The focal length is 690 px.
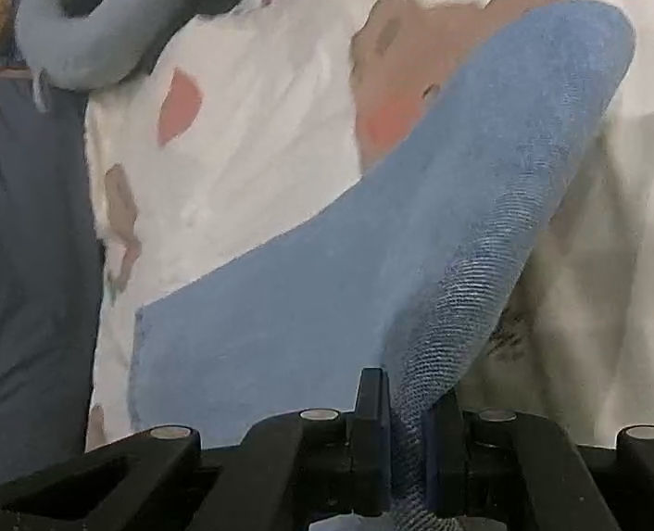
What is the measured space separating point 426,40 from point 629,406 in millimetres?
274

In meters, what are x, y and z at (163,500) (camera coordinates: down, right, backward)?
(0.029, -0.021, -0.082)

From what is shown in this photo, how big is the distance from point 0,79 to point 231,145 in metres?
0.439

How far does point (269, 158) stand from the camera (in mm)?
581

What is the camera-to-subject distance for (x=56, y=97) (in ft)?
2.752

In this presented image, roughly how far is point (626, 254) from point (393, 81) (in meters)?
0.228

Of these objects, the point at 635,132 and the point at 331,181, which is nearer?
the point at 635,132

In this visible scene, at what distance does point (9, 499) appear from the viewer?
7.6 cm

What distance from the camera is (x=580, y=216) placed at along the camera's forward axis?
0.302 metres

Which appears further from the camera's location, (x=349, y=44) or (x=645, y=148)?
(x=349, y=44)

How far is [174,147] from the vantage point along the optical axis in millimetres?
701

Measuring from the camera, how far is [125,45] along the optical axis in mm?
739

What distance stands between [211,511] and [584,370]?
9.46 inches

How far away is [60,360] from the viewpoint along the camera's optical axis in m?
0.883

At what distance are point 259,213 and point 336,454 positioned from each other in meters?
0.481

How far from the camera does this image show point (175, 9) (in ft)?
2.364

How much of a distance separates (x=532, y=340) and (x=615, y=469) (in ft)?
0.762

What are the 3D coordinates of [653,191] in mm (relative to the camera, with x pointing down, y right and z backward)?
(-31, 137, -268)

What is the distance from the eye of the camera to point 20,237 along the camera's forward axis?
0.852 meters

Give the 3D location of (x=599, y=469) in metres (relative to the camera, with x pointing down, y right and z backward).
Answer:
(0.028, 0.036, -0.086)
